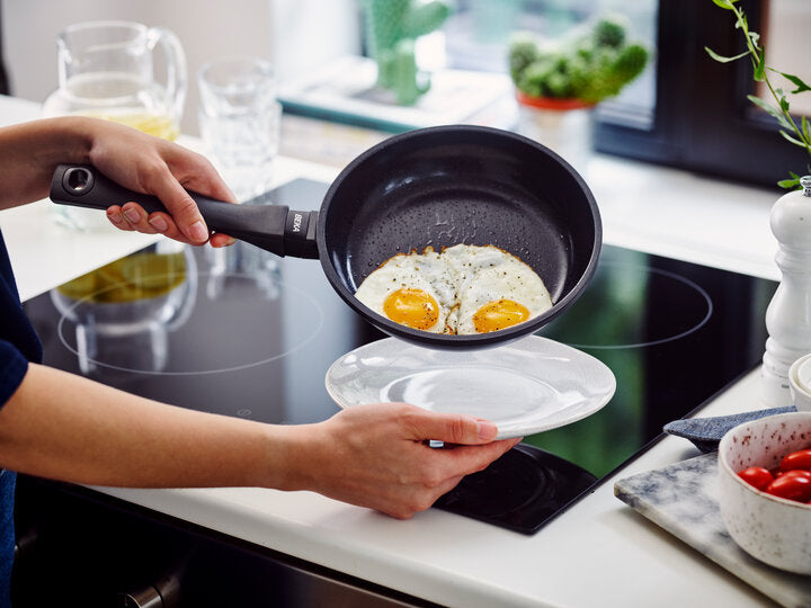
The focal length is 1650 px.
Of the frying pan at (416, 215) and the drinking glass at (240, 121), the lower depth value goes to the frying pan.
From the viewpoint of this photo, the white plate at (479, 381) is 1116 millimeters away.
Measured from the camera, the farther of point (741, 285) and point (304, 462) is point (741, 285).
